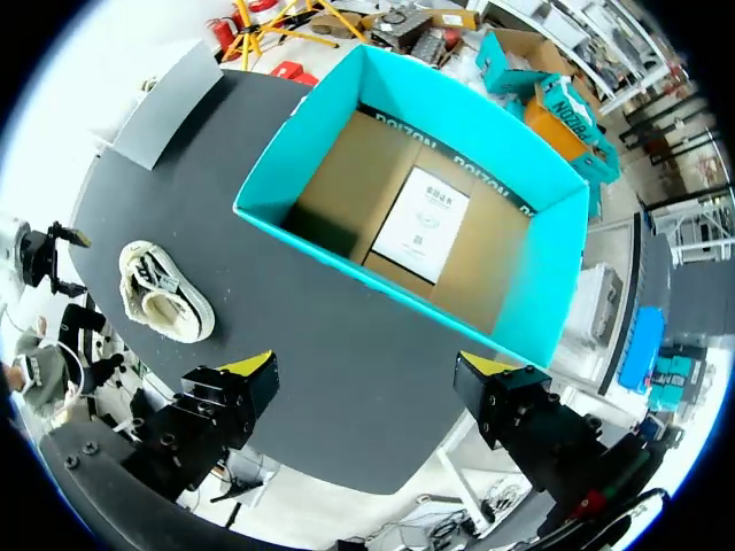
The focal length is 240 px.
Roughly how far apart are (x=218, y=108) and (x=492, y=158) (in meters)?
0.552

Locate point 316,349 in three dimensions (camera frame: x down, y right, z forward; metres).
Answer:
(0.117, -0.080, 0.353)

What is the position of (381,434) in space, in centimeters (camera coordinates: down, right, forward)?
(28.2, 2.4, 35.5)

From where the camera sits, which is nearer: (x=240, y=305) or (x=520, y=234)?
(x=240, y=305)

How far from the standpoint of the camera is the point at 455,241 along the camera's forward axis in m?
0.375

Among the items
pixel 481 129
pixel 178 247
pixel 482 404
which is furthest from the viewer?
pixel 178 247

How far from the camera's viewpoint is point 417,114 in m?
0.317

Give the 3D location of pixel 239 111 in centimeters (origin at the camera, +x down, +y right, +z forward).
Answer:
(-33.0, -26.3, 35.8)

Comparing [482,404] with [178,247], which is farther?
[178,247]

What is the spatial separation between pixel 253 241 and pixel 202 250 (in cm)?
10.3

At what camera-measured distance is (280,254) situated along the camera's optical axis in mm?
355

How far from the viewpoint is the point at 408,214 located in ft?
1.220

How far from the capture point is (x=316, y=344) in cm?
35.3

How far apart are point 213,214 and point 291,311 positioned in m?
0.222

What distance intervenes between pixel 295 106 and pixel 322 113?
0.170 meters

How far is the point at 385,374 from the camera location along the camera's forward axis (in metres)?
0.360

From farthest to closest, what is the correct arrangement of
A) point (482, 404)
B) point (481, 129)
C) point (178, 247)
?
1. point (178, 247)
2. point (481, 129)
3. point (482, 404)

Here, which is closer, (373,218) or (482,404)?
(482,404)

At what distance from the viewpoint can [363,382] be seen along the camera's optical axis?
1.169ft

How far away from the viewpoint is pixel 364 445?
35.2 cm

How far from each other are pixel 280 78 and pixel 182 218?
356 mm

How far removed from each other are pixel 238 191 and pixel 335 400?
1.267ft

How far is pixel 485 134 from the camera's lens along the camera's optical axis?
0.286m
